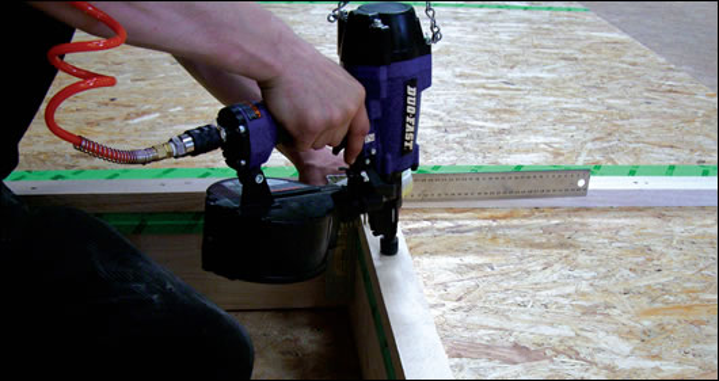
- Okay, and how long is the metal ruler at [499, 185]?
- 0.9 feet
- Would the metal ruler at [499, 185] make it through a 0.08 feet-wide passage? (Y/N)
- N
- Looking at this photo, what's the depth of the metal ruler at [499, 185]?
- 4.6 feet
